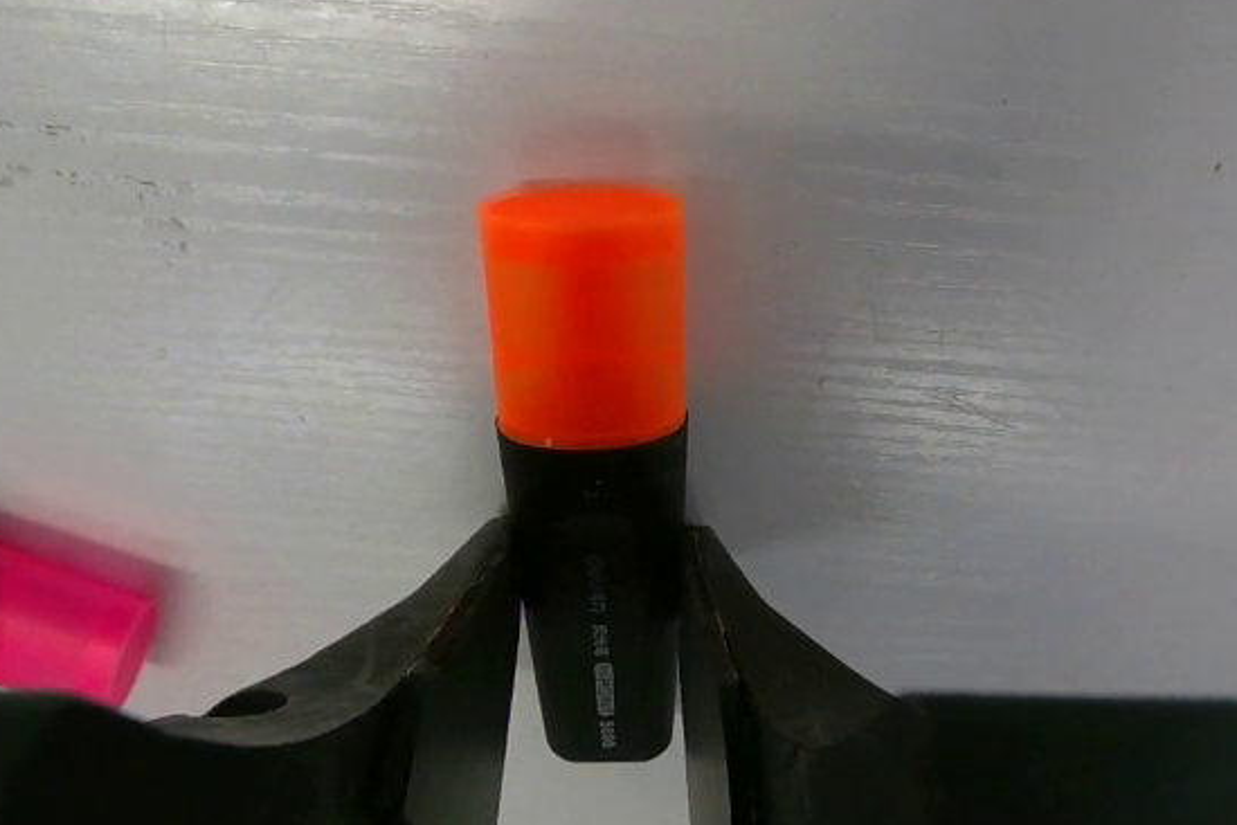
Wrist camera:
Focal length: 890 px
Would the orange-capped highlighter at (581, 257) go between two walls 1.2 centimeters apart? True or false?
false
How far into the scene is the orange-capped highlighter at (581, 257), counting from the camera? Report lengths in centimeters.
about 10.9 centimeters
